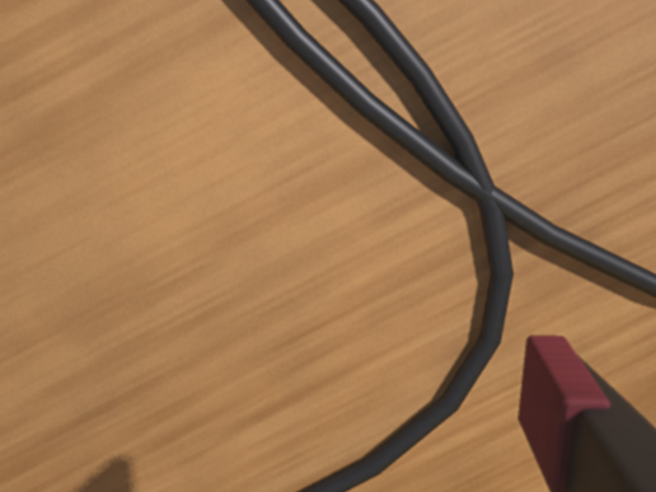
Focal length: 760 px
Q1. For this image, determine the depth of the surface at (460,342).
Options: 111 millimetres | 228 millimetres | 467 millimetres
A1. 228 millimetres

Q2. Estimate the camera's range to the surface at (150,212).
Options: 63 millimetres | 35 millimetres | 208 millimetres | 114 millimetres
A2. 208 millimetres

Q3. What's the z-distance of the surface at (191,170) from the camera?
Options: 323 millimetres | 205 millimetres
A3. 205 millimetres

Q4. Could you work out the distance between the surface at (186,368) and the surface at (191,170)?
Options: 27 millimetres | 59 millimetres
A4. 59 millimetres

